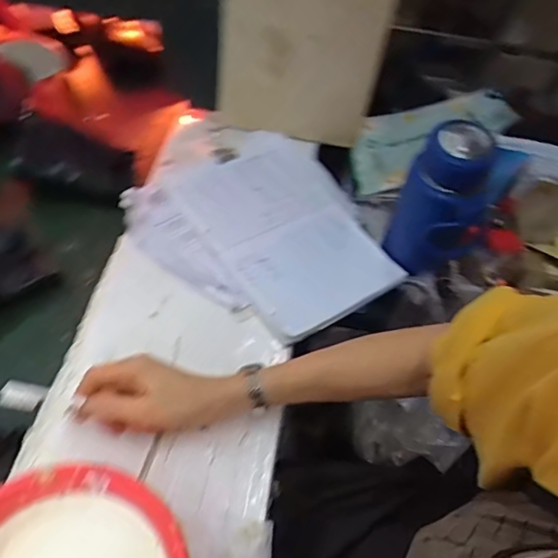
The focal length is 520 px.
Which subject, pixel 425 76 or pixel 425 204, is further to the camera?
pixel 425 76

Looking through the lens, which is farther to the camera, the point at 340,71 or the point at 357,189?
the point at 357,189

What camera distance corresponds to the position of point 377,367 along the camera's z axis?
48.9 centimetres

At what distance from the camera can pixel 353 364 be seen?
492 mm

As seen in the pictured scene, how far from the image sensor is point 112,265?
0.647 metres

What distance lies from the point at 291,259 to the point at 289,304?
0.073 meters

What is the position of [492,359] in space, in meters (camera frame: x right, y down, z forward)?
(0.138, 0.052, 0.335)

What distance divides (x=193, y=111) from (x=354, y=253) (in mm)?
366

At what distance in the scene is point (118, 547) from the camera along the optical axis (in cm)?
45.3

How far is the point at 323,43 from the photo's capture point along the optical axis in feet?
2.375

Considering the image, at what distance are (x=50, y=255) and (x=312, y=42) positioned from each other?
459 millimetres

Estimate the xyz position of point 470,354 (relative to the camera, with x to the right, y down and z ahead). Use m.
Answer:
(0.139, 0.055, 0.377)

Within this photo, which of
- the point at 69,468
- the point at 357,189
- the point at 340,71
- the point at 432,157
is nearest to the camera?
the point at 69,468

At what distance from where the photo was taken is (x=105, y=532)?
1.483 feet

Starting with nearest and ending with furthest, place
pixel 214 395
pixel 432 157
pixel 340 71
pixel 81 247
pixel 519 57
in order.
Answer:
1. pixel 214 395
2. pixel 432 157
3. pixel 81 247
4. pixel 340 71
5. pixel 519 57

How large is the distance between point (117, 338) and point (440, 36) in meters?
0.935

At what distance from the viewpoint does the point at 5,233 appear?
2.146ft

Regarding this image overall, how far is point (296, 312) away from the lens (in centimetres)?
63.3

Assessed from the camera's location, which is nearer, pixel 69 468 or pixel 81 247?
pixel 69 468

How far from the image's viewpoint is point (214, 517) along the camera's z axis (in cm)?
47.8

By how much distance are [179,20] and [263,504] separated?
0.621 metres

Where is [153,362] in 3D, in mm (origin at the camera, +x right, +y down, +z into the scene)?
(-125, 83, 514)

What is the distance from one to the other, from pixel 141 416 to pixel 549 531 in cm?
35.4
